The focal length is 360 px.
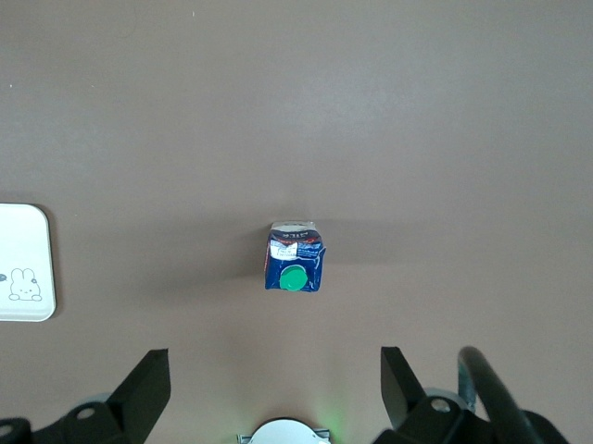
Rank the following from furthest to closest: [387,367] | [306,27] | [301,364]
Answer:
[301,364]
[306,27]
[387,367]

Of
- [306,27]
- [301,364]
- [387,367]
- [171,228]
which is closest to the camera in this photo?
[387,367]

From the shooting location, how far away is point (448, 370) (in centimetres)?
69.4

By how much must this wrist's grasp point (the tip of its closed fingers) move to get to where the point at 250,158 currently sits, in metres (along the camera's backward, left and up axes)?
(-0.449, 0.071, 0.171)

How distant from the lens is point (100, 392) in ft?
2.314

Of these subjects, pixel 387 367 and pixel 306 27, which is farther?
pixel 306 27

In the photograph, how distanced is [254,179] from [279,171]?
0.150 ft

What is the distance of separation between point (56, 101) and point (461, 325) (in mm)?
822

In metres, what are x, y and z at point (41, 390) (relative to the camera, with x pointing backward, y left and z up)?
(-0.704, 0.510, -0.332)

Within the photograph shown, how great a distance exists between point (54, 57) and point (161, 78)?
0.581ft

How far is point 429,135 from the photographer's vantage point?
1.982ft

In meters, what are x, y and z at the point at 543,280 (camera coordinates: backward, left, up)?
(-0.657, -0.452, -0.106)

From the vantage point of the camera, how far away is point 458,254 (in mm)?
647

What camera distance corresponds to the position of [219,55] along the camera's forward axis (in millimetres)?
579

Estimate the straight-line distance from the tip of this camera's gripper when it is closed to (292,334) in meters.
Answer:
0.537

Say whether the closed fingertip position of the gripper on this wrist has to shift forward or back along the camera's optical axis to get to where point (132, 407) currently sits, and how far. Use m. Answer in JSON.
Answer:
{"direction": "back", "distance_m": 0.047}

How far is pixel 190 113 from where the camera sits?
1.961 ft

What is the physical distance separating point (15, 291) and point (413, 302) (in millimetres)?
738

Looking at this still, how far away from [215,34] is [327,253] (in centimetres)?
41.1

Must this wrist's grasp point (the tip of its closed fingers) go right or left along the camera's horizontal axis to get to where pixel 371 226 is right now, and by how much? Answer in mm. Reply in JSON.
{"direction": "right", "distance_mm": 139}

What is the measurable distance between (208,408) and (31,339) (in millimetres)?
365

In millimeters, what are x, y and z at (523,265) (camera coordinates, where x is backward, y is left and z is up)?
(-651, -410, -76)

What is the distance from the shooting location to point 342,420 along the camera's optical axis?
0.717 meters

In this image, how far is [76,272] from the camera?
654mm

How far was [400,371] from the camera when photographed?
127mm
